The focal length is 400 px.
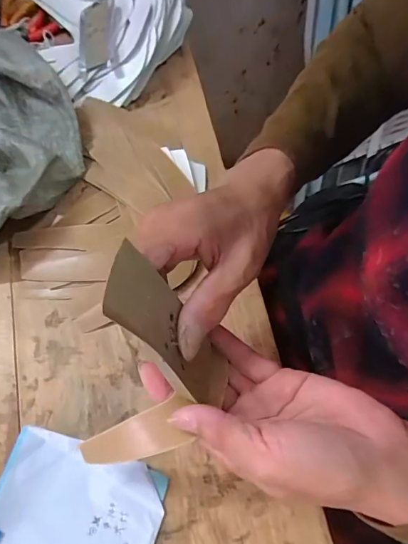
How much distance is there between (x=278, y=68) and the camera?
110.5 cm

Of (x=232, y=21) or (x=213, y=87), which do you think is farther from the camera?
(x=213, y=87)

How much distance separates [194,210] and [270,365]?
0.355 feet

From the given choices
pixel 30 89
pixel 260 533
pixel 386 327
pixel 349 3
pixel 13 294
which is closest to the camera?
pixel 386 327

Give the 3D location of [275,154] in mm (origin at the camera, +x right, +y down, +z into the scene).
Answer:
(46, -74, 282)

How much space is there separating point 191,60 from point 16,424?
46.9cm

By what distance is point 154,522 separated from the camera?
0.941 ft

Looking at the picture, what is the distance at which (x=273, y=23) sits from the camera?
980 mm

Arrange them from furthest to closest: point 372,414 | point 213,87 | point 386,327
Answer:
point 213,87 → point 386,327 → point 372,414

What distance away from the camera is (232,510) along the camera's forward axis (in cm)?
29.8

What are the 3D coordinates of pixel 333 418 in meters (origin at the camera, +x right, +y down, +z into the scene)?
(0.070, 0.080, 0.214)

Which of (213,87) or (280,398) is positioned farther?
(213,87)

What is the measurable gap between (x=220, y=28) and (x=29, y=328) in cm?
82.3

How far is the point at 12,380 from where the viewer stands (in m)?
0.33

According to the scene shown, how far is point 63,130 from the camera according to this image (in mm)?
456

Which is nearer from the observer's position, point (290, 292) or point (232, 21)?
point (290, 292)

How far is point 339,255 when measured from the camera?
1.145 feet

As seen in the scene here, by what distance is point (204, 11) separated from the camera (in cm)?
88.3

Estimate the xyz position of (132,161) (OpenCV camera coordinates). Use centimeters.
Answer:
(-7.8, -11.4, 43.8)

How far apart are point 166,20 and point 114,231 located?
256 mm

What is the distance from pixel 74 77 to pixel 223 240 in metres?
0.37

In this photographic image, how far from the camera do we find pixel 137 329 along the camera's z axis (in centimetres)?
17.6

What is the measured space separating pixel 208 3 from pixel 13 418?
87.2 centimetres
